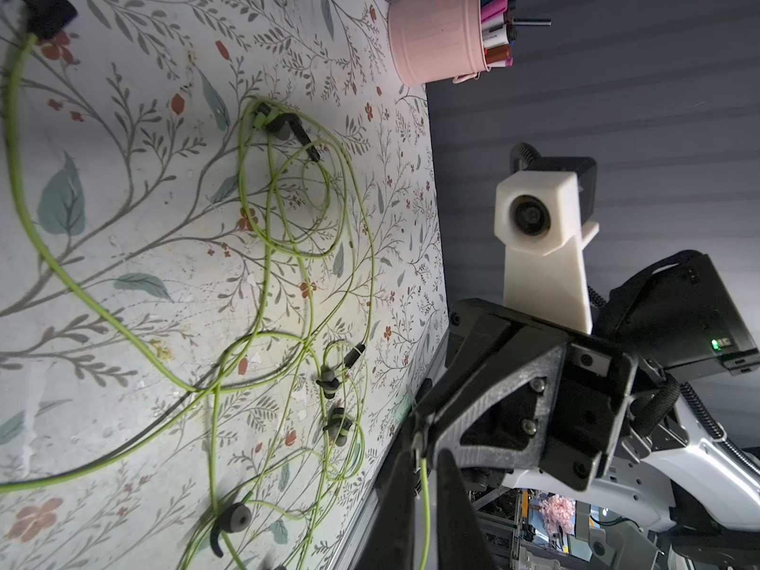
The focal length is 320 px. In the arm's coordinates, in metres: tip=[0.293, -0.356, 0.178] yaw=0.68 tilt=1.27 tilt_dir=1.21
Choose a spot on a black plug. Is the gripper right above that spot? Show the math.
Black plug: pixel (45, 22)
Where the gripper would land: (103, 406)
Gap right in the picture ≈ -0.027 m
Gap up in the picture ≈ 0.149 m
Picture right, in the arm's axes = (cos(yaw), sin(yaw)) = (cos(0.68), sin(0.68)) = (0.778, 0.629)
Picture up, in the arm's axes = (-sin(yaw), cos(yaw)) = (-0.629, 0.778)
Move = gap right × picture right + gap up × picture up = -0.027 × (0.778, 0.629) + 0.149 × (-0.629, 0.778) = (-0.115, 0.099) m
Target = tip + move = (0.293, -0.356) + (-0.115, 0.099) = (0.178, -0.257) m
Distance to move = √((-0.115)² + 0.099²) = 0.152 m
Lined up (within 0.02 m)? 0.152 ≥ 0.02, so no
